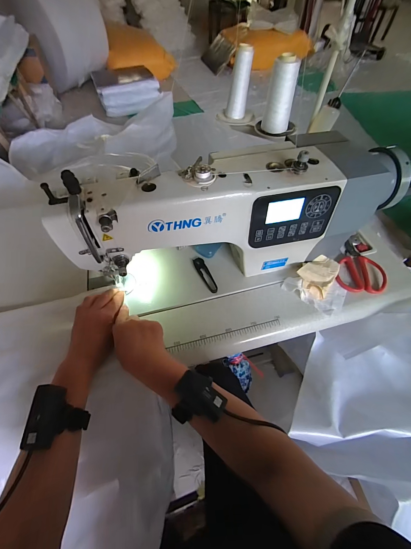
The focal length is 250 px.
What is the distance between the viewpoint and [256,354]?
47.71 inches

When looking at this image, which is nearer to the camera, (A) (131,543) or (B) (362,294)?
(A) (131,543)

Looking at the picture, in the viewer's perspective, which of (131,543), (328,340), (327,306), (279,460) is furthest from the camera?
(328,340)

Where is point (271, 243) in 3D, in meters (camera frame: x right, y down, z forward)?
(0.122, -0.057, 0.455)

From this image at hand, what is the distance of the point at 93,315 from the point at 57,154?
1.682 metres

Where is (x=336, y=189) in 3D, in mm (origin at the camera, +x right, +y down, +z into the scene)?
(210, -137, 397)

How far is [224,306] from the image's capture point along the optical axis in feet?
1.657

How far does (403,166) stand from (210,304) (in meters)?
0.430

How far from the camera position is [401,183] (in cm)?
44.4

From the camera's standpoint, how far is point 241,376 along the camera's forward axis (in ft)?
2.176

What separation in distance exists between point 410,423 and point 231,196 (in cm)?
69.0

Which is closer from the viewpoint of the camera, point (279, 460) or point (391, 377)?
point (279, 460)

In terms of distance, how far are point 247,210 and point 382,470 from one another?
65.1 centimetres

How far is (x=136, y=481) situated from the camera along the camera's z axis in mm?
392

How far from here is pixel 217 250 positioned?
0.582m

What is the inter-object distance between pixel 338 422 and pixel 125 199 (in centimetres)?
60.3

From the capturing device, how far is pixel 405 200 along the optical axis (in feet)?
6.827

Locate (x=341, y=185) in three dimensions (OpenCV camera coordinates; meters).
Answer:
(0.216, -0.142, 0.393)

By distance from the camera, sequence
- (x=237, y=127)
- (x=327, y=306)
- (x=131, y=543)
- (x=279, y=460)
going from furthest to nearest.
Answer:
(x=237, y=127) > (x=327, y=306) > (x=131, y=543) > (x=279, y=460)

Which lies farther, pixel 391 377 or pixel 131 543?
pixel 391 377

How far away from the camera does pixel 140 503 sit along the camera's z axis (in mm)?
385

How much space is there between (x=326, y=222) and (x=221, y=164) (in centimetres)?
21.4

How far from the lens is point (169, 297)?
52.8 cm
